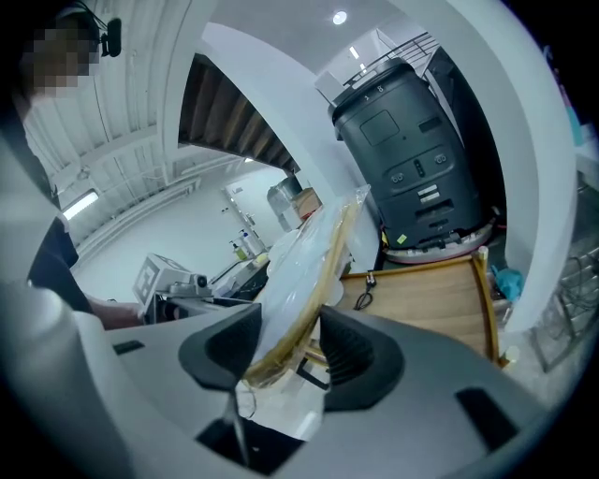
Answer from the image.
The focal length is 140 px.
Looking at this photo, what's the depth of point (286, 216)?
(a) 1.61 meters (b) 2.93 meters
a
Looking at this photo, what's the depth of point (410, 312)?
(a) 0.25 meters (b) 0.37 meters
a
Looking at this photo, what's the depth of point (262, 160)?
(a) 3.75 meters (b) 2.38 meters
b
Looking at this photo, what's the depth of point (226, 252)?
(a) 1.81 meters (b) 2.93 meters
b
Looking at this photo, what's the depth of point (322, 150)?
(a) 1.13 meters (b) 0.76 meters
b
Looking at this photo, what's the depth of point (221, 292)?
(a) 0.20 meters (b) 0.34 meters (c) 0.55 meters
c
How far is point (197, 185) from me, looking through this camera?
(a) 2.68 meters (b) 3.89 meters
a
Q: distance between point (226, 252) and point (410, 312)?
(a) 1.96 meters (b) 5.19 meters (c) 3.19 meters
c
